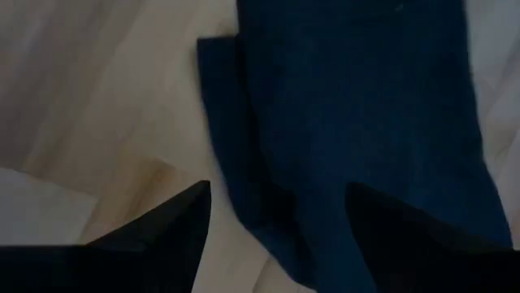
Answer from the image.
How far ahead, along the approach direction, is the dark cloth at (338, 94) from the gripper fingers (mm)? Approximately 59 mm.
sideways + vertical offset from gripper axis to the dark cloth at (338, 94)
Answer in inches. Right by 1.4 in; up by 1.3 in.
